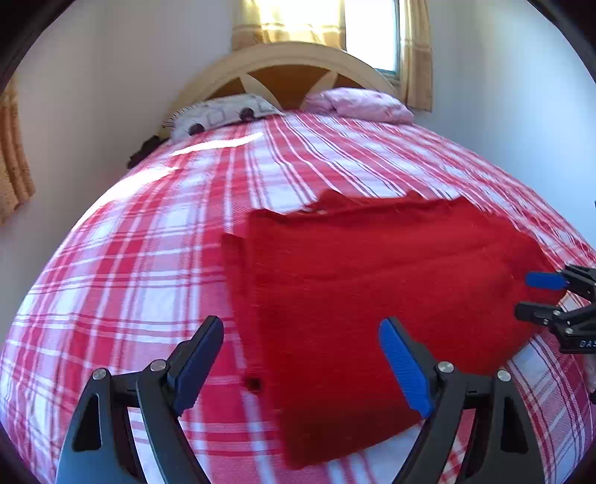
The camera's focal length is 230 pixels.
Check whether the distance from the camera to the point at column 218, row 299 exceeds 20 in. No.
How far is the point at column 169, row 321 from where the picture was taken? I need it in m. ~0.181 m.
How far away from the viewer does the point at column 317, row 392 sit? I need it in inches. ~4.6 in.
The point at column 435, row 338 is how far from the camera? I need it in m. ~0.142 m.
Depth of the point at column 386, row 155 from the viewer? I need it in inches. ~21.5 in.
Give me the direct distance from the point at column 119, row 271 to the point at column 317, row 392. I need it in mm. ~269 mm.
